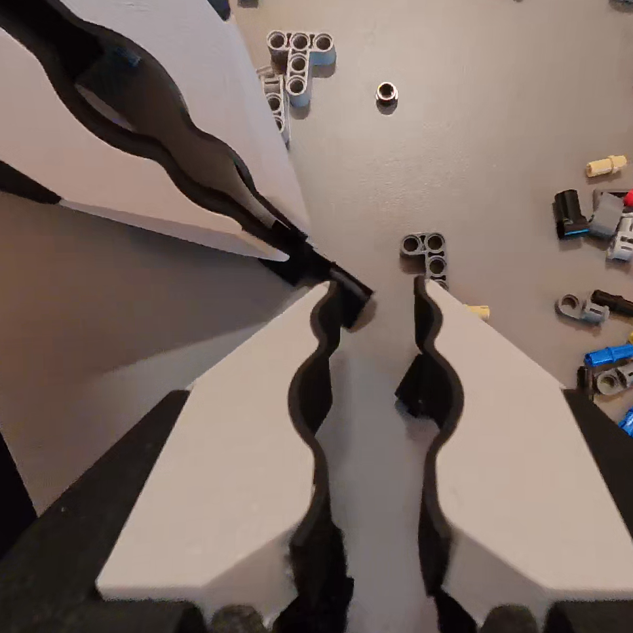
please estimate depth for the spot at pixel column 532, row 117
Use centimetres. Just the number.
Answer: 18.1
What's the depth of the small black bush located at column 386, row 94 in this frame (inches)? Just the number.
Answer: 7.5
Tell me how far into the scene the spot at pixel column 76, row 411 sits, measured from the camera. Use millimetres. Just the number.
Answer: 189
